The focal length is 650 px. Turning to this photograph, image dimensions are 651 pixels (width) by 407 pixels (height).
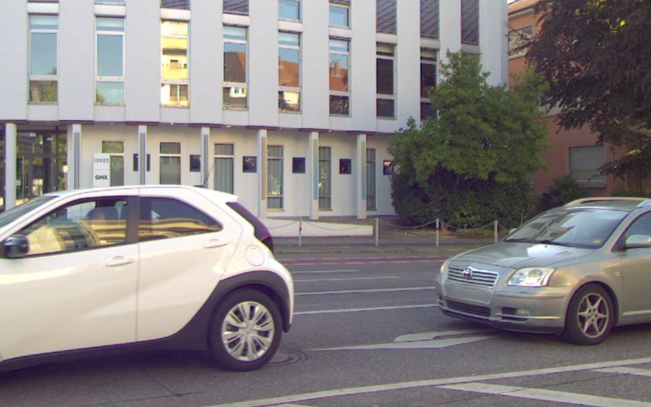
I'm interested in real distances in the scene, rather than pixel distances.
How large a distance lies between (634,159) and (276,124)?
1510 centimetres

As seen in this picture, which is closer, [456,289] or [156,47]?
[456,289]

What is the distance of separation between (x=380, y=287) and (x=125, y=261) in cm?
636

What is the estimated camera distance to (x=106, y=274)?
15.6 ft

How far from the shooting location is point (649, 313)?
770 centimetres

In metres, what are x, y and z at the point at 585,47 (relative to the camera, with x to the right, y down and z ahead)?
(9.46, -5.54, 25.42)

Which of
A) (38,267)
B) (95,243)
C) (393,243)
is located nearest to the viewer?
(38,267)

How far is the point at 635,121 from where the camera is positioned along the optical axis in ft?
108

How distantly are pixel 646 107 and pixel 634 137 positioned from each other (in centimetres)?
245

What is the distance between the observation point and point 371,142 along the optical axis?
99.9 feet

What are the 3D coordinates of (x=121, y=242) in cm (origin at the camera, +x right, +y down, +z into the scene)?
(-158, 29, 490)

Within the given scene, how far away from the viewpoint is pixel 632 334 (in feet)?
24.9

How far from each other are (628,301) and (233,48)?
23938 mm

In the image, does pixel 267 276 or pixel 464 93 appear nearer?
pixel 267 276

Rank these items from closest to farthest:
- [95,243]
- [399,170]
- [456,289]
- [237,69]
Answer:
[95,243]
[456,289]
[399,170]
[237,69]

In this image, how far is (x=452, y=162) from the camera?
24.2 metres

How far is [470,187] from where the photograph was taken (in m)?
26.6

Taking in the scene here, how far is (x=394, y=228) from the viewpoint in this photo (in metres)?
27.7

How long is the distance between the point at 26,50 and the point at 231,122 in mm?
8338

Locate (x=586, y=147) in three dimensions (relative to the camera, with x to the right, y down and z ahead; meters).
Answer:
(12.66, -2.66, 34.10)

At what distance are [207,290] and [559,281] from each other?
372cm

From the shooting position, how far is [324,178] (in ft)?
96.1
